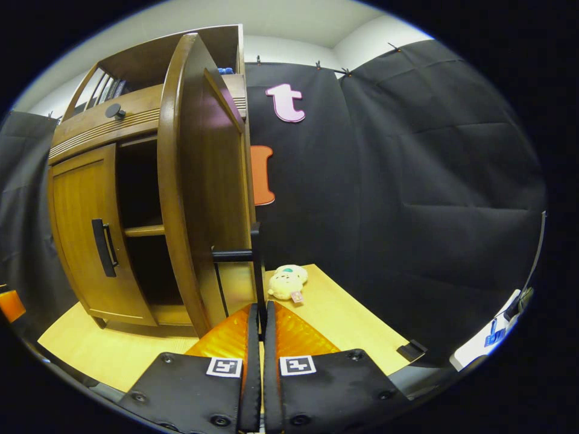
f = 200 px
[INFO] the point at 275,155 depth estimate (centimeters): 99.3
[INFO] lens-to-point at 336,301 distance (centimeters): 66.7
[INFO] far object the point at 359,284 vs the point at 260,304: point at 359,284
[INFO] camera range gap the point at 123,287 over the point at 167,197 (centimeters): 19.0
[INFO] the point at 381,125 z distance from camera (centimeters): 88.5
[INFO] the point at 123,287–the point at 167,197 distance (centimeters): 40.8
